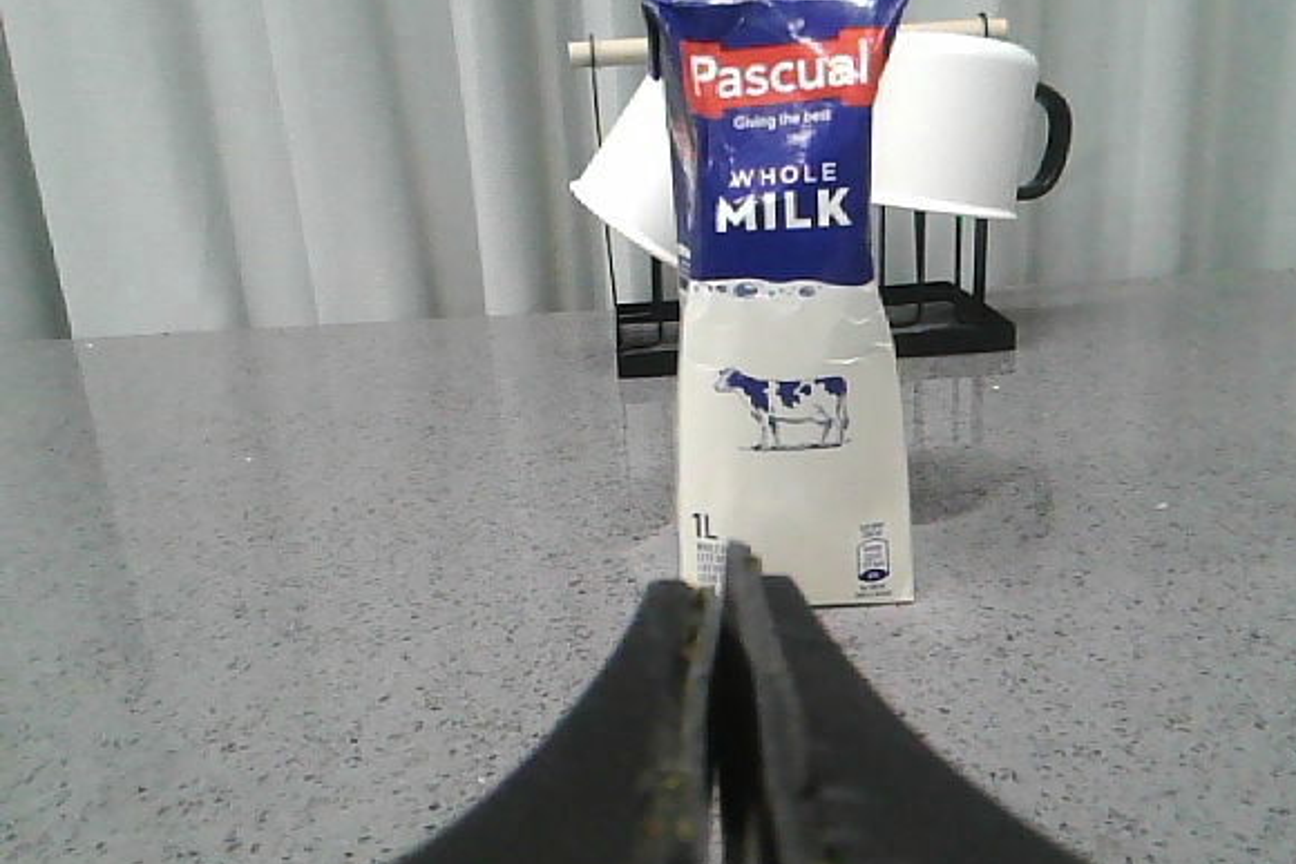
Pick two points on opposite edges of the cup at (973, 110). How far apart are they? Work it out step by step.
Actual size ≈ 8.7 cm
Endpoints: (961, 215), (982, 37)
Size in pixels = √((982 − 961)² + (215 − 37)²) = 179 px
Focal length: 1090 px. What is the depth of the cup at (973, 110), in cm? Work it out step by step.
Depth = focal length × actual size ÷ size in pixels = 1090 × 8.7 ÷ 179 = 53.0 cm
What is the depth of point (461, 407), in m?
0.575
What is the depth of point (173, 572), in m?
0.403
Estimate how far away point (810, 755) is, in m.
0.074
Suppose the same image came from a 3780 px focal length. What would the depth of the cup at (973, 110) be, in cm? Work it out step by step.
Depth = focal length × actual size ÷ size in pixels = 3780 × 8.7 ÷ 179 = 183.7 cm
